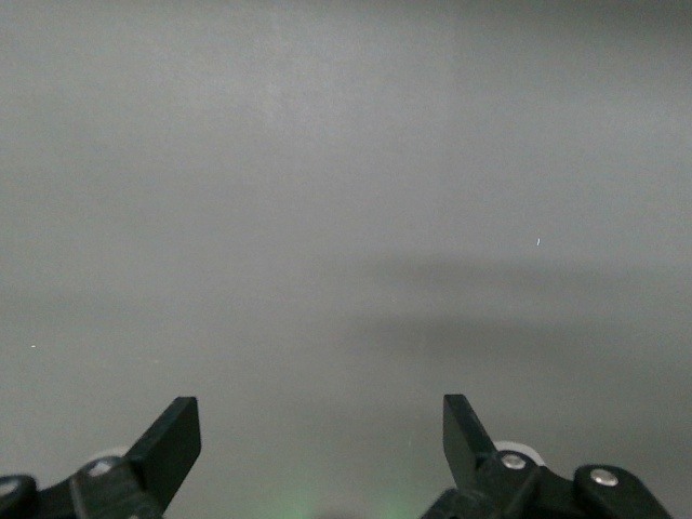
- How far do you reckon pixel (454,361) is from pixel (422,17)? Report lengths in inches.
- around 16.8 inches
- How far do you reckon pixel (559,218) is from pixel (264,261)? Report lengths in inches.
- around 14.8 inches
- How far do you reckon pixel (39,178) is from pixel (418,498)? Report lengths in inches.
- around 27.5 inches
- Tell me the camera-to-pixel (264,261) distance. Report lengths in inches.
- around 21.7 inches
